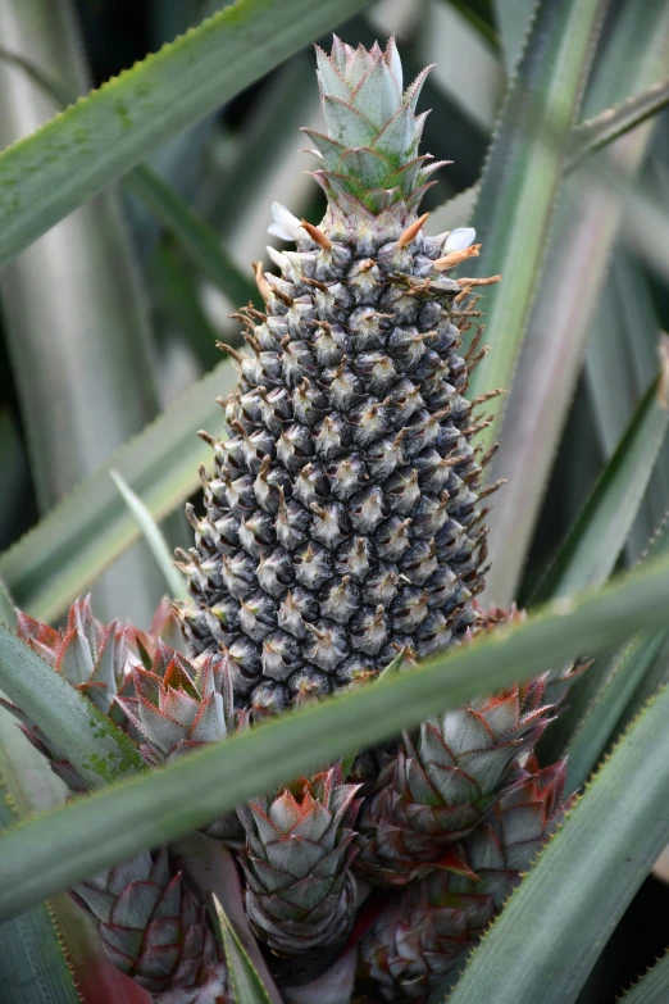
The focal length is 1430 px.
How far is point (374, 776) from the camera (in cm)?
62.9
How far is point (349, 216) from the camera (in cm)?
58.4
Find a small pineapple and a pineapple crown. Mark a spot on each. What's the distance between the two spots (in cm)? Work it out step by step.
Small pineapple: pixel (344, 423), depth ≈ 58.1 cm
Pineapple crown: pixel (367, 146), depth ≈ 57.3 cm
Difference across the image ≈ 11.1 cm
Depth difference = 58.1 − 57.3 = 0.8 cm
Straight-line distance = √(difference across the image² + depth difference²) = √(11.1² + 0.8²) = 11.1 cm
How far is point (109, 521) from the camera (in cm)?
74.6
